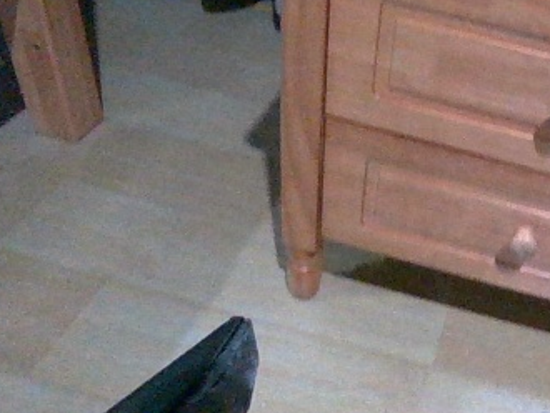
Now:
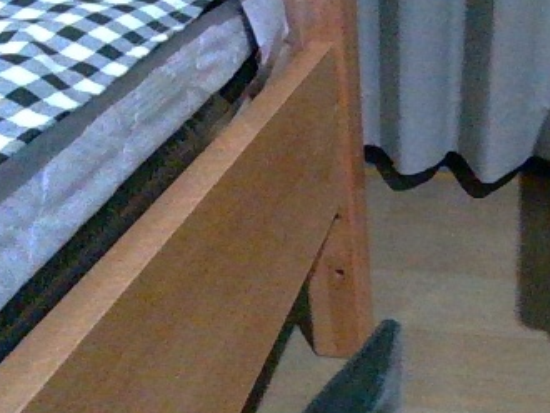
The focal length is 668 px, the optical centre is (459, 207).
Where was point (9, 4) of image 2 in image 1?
out of view
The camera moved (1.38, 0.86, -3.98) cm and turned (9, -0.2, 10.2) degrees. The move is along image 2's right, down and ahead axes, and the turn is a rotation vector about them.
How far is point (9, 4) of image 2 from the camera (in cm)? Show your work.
Same point in image 1: out of view, so can't triangulate
Estimated depth ≈ 32.0 cm
